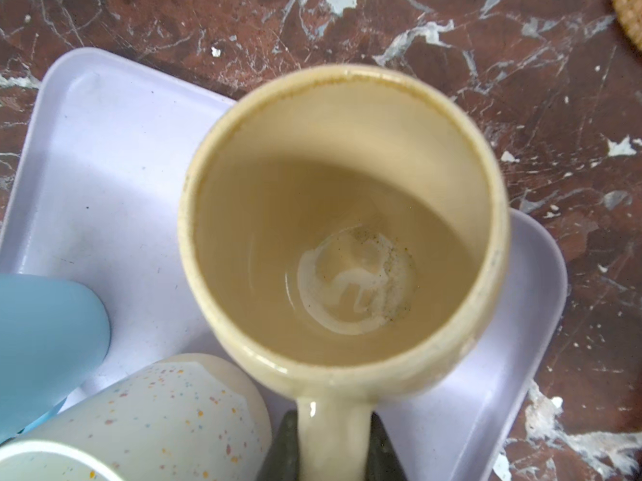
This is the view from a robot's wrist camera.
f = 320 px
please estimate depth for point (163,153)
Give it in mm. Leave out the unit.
197
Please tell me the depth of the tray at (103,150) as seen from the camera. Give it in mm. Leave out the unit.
205
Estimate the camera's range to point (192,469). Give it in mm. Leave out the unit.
113
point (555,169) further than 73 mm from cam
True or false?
true
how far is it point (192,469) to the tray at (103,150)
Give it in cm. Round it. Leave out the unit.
18
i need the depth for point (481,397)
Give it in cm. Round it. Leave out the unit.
16
